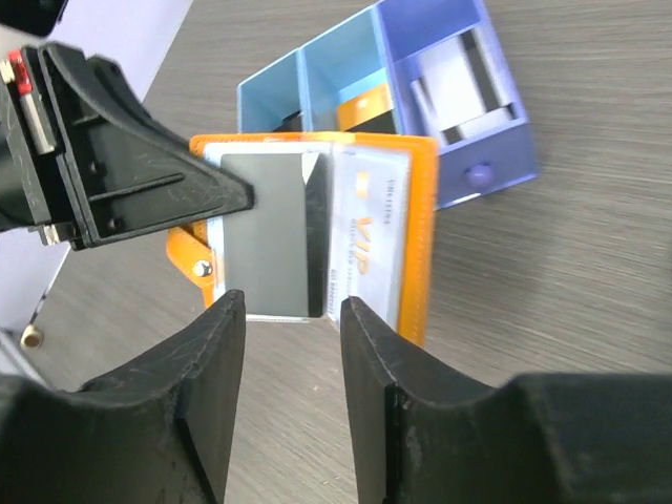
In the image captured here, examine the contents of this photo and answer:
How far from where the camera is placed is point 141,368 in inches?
3.27

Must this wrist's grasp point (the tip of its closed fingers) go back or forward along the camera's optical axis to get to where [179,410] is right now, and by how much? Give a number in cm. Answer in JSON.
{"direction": "back", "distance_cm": 8.1}

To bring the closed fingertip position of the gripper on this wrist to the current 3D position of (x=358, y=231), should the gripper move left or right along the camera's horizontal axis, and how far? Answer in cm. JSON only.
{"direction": "right", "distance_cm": 2.4}

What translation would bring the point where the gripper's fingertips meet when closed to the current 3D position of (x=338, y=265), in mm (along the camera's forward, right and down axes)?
(71, 16, -11)

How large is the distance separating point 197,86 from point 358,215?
1.612ft

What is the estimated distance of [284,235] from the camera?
23.0 centimetres

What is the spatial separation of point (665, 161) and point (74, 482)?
1.207 ft

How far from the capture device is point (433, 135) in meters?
0.37

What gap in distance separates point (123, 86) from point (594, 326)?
320 millimetres

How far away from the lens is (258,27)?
57.8cm

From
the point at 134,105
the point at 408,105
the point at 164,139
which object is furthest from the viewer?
the point at 408,105

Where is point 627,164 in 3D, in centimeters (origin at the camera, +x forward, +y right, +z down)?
(32.0, 19.6, -5.9)

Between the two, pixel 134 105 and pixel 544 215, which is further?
pixel 544 215

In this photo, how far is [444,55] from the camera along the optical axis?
15.45 inches

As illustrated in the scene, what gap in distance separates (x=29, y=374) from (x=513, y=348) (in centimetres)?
60.7

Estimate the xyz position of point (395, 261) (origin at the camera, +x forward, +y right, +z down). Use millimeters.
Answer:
(182, 23, 4)

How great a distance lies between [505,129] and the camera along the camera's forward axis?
0.943 ft

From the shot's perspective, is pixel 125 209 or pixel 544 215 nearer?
pixel 125 209

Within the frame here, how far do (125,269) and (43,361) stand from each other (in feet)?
0.59

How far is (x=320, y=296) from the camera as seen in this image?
23.1cm

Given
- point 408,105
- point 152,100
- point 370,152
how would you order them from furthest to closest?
point 152,100 → point 408,105 → point 370,152

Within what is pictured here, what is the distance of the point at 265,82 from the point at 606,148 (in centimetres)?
29.4

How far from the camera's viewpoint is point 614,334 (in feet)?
0.96

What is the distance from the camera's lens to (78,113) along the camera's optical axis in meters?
0.21

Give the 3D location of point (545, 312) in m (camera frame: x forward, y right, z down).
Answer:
(0.314, 0.139, 0.041)

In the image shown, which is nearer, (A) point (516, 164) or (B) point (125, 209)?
(B) point (125, 209)

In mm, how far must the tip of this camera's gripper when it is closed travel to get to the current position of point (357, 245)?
63
